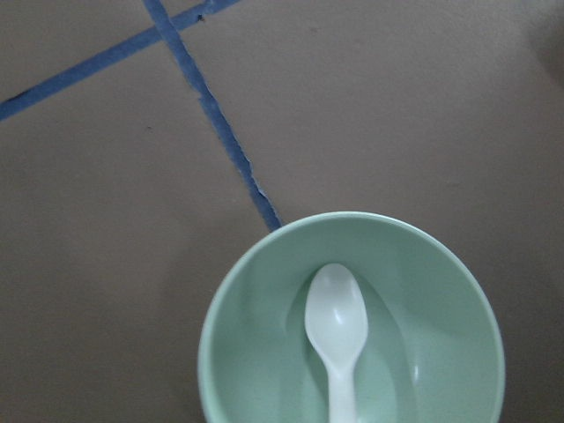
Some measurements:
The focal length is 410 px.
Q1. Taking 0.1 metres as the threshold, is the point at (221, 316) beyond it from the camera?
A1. Yes

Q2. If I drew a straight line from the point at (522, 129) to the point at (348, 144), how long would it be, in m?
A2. 0.108 metres

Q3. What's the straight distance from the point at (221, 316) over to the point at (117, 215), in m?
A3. 0.098 metres

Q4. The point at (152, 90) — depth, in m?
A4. 0.244 metres

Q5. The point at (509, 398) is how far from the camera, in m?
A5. 0.236 metres

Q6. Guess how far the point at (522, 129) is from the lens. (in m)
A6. 0.252 metres

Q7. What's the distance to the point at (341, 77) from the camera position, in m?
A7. 0.250 metres

